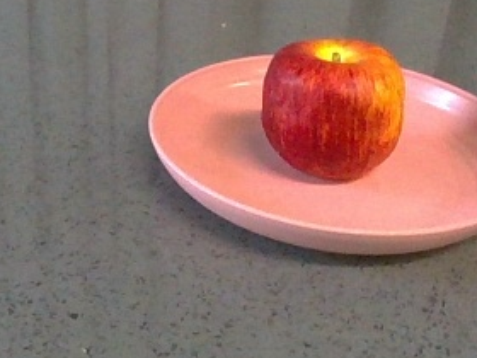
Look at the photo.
Suppose you trimmed away the right half of the picture. Would most of the apple remain?
No.
Pushing it toward the image centre, which direction does the apple go: left or right?
Left.
